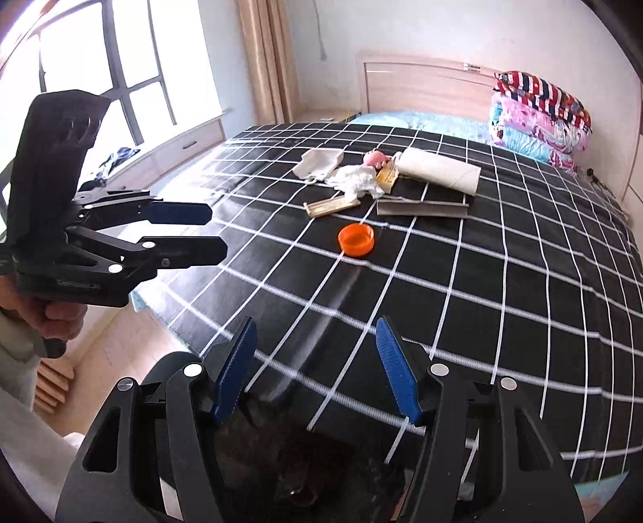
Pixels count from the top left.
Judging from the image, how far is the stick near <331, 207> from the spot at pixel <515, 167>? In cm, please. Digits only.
31.4
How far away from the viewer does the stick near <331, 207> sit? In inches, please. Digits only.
10.2
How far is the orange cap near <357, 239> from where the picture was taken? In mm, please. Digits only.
212
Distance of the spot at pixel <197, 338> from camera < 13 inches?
Yep.
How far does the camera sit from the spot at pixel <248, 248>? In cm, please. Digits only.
23.8
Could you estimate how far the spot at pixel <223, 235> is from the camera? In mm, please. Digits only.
259
